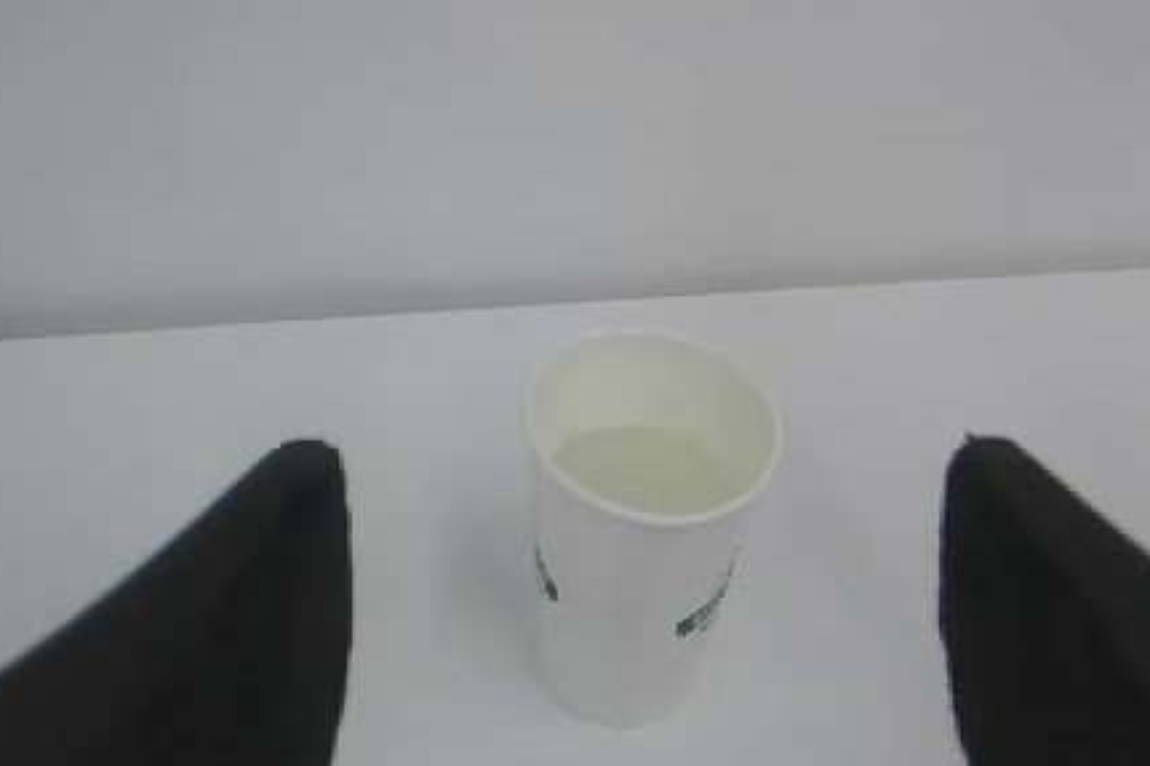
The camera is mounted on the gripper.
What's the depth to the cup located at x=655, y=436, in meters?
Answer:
0.462m.
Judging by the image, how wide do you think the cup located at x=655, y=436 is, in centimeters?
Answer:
6.4cm.
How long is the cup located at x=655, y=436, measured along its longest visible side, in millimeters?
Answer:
129mm.
